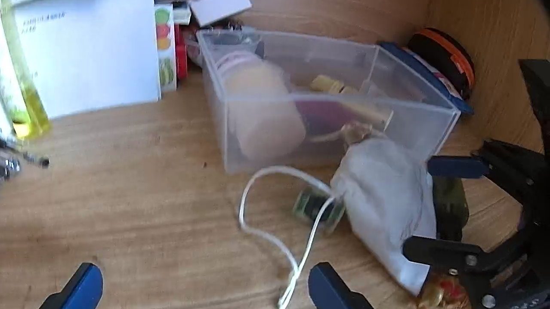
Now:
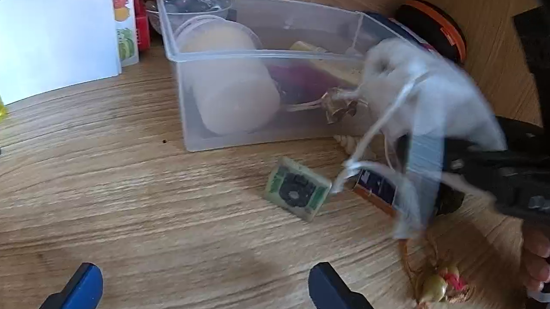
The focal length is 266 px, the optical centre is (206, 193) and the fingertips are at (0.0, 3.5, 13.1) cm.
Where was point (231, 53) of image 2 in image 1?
[268, 96]
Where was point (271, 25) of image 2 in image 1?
[293, 56]
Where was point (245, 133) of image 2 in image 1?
[275, 160]
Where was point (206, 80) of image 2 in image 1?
[246, 116]
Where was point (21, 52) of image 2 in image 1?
[68, 71]
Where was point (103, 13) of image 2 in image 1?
[146, 43]
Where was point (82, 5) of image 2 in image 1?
[128, 35]
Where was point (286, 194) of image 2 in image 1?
[309, 212]
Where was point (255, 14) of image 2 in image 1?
[280, 45]
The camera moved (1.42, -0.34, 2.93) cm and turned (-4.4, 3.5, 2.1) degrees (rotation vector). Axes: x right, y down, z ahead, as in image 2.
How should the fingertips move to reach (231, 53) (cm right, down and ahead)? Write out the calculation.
In image 1: (268, 96)
Lens distortion: too large to triangulate
Estimated depth ≈ 11.9 cm
Right of the camera ≈ 1.3 cm
Down from the camera ≈ -7.0 cm
Offset = (right, down, depth) - fingertips = (1.3, -7.0, 11.9) - (0.0, 3.5, 13.1) = (1.3, -10.5, -1.2) cm
Would the fingertips close on that exact spot? no
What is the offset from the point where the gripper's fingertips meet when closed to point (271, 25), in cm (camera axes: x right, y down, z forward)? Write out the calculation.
In image 1: (293, 56)
Lens distortion: too large to triangulate
Estimated depth ≈ 24.5 cm
Right of the camera ≈ 7.2 cm
Down from the camera ≈ -18.7 cm
Offset = (right, down, depth) - fingertips = (7.2, -18.7, 24.5) - (0.0, 3.5, 13.1) = (7.2, -22.2, 11.4) cm
Would the fingertips close on that exact spot? no
